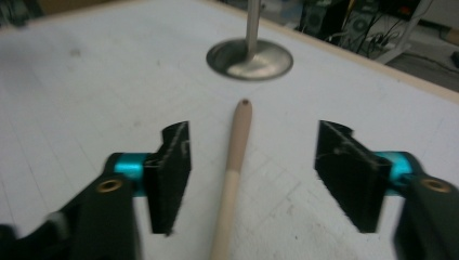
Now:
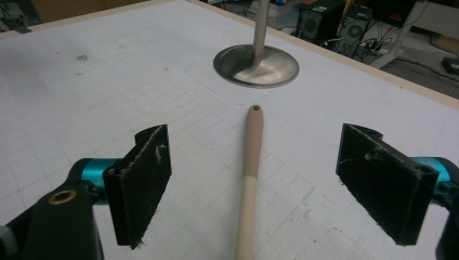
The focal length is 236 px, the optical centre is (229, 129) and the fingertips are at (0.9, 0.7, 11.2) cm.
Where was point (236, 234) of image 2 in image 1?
[214, 229]
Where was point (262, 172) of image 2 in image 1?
[247, 167]
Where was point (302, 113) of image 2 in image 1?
[293, 107]
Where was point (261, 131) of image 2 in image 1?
[248, 125]
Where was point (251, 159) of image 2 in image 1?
[235, 154]
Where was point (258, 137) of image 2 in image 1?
[244, 131]
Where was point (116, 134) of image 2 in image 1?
[103, 128]
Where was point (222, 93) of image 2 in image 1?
[213, 87]
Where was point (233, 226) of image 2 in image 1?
[212, 222]
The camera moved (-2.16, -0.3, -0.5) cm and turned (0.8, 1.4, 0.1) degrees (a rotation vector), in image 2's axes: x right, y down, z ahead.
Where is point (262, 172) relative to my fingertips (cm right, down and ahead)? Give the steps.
Match in image 1: (247, 167)
Lens distortion: small
With the camera's turn undone = (247, 167) rotated by (-0.8, -1.4, -0.1) degrees = (241, 170)
Disparity in x = 241 - 262 = -21 px
Pixels from centre = 241 - 229 = 12 px
Depth = (focal length * move right - pixels from centre * move ahead) / disparity = (236 * (-2.16) - 12 * (-0.5)) / (-21) = (-509.76 - (-6)) / (-21) = -503.76 / (-21) = 24.0 cm
Right of the camera = (x - centre x) * depth / focal length = (262 - 229) * 24.0 / 236 = 3.4 cm
Down from the camera = (y - centre y) * depth / focal length = (172 - 129) * 24.0 / 236 = 4.4 cm
Offset = (right, down, depth) - fingertips = (3.4, 4.4, 24.0) - (0.9, 0.7, 11.2) = (2.5, 3.7, 12.8) cm
Is that point where the fingertips would close? no
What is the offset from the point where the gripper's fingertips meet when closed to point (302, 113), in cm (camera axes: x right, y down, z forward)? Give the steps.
Match in image 1: (293, 107)
Lens distortion: small
With the camera's turn undone = (293, 107) rotated by (-0.8, -1.4, -0.1) degrees = (287, 110)
Disparity in x = 287 - 302 = -15 px
Pixels from centre = 287 - 229 = 58 px
Depth = (focal length * move right - pixels from centre * move ahead) / disparity = (236 * (-2.16) - 58 * (-0.5)) / (-15) = (-509.76 - (-29)) / (-15) = -480.76 / (-15) = 32.1 cm
Right of the camera = (x - centre x) * depth / focal length = (302 - 229) * 32.1 / 236 = 9.9 cm
Down from the camera = (y - centre y) * depth / focal length = (113 - 129) * 32.1 / 236 = -2.2 cm
Offset = (right, down, depth) - fingertips = (9.9, -2.2, 32.1) - (0.9, 0.7, 11.2) = (9.0, -2.9, 20.9) cm
Is that point where the fingertips would close? no
